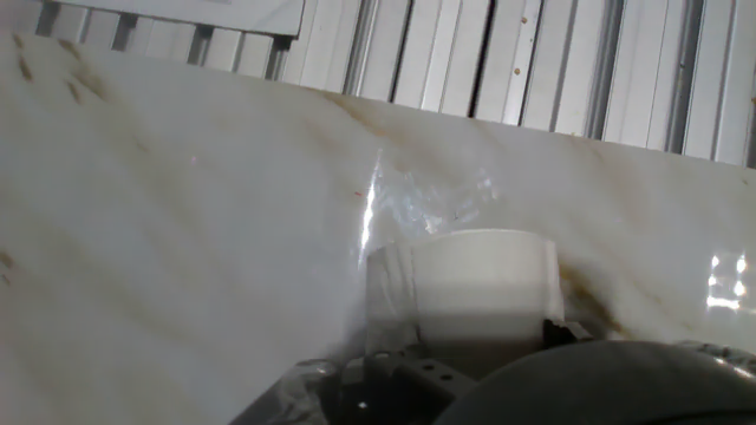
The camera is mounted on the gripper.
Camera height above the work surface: 293 mm
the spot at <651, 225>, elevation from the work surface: 0 mm
